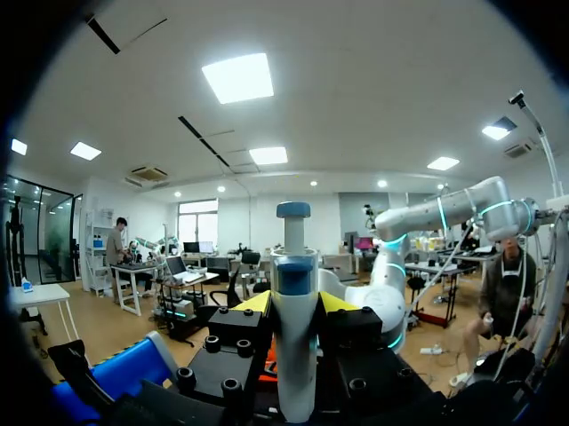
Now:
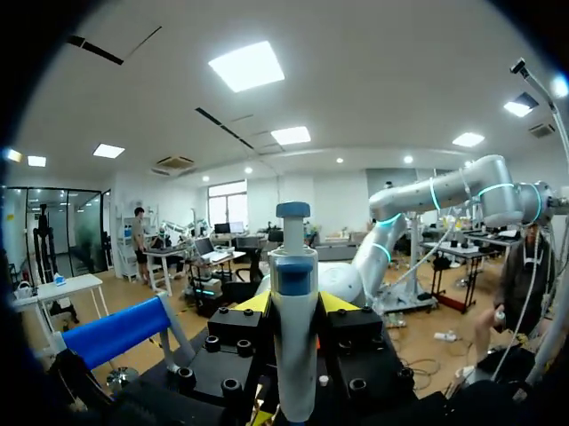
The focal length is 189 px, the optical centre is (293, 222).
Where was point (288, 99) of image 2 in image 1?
[272, 117]
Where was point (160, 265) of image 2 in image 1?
[128, 282]
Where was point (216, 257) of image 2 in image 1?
[189, 278]
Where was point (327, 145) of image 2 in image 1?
[303, 167]
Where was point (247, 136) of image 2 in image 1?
[225, 152]
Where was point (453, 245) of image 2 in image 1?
[431, 264]
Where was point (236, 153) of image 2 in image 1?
[211, 170]
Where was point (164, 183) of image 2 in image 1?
[136, 194]
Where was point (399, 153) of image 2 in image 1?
[373, 178]
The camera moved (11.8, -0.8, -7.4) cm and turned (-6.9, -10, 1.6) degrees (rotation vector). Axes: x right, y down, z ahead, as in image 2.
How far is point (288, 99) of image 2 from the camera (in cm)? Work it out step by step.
Same point in image 1: (272, 117)
Lens distortion: too large to triangulate
Estimated depth ≈ 202.5 cm
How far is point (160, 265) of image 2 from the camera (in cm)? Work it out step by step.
Same point in image 1: (128, 282)
Lens distortion: too large to triangulate
Estimated depth ≈ 369.8 cm
